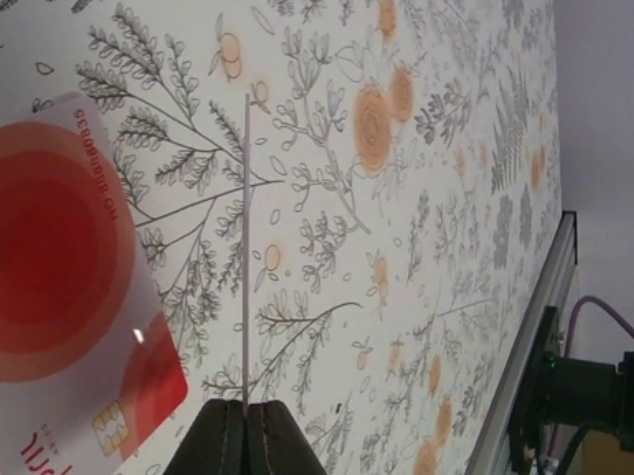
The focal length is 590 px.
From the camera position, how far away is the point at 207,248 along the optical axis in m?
0.170

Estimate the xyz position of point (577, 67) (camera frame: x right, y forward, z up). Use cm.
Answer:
(31.1, 75.6, 20.6)

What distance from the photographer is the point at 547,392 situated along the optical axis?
0.580 metres

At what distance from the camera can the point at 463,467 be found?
1.391 feet

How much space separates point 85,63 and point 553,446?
0.598 m

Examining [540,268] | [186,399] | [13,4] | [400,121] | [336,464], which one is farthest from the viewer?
[540,268]

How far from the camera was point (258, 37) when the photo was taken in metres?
0.188

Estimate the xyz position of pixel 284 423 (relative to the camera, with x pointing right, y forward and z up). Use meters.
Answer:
(-0.005, 0.082, -0.025)

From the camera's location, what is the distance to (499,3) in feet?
1.516

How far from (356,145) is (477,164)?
0.192 meters

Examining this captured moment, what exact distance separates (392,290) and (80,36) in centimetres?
20.4

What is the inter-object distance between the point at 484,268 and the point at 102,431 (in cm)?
35.4

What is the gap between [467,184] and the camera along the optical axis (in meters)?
0.403

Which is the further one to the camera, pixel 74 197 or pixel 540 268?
pixel 540 268

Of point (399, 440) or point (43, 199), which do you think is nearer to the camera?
point (43, 199)

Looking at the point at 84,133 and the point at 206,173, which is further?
the point at 206,173

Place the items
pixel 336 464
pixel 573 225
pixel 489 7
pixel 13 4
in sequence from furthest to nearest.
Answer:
pixel 573 225, pixel 489 7, pixel 336 464, pixel 13 4

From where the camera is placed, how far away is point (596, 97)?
0.764 m

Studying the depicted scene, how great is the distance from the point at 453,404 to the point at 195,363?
26.9cm

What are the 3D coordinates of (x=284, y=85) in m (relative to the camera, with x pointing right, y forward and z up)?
(-0.012, 0.204, 0.053)

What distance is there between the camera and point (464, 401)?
420mm

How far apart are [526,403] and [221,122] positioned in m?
0.464

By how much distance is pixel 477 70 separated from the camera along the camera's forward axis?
41.4 cm
